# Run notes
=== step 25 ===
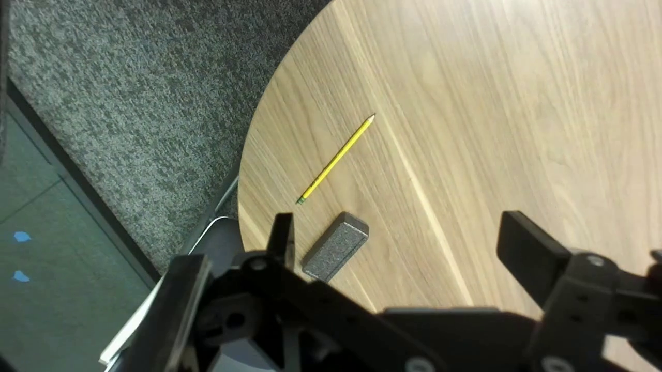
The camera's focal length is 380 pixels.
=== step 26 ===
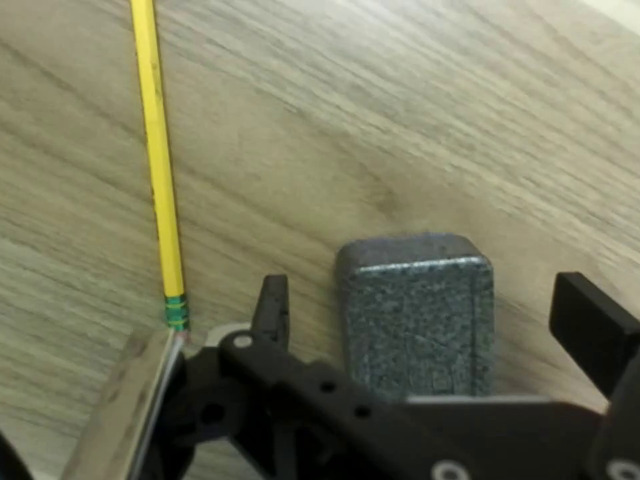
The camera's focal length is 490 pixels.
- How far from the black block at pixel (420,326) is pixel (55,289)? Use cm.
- 14.4 cm.
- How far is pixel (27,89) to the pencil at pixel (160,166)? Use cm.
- 5.4 cm.
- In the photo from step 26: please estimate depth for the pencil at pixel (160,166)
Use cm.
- 18.2 cm.
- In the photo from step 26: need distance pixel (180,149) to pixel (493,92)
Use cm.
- 11.6 cm.
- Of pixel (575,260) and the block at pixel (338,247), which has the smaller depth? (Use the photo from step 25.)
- Pixel (575,260).
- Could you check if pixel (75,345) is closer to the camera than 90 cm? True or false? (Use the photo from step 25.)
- False.
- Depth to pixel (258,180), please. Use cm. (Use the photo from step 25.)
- 58.2 cm.
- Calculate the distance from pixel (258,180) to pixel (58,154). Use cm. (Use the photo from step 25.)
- 120.7 cm.
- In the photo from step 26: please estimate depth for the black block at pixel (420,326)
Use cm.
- 17.2 cm.
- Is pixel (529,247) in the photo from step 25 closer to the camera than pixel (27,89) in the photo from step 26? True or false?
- True.
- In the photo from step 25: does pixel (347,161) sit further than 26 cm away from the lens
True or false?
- True.
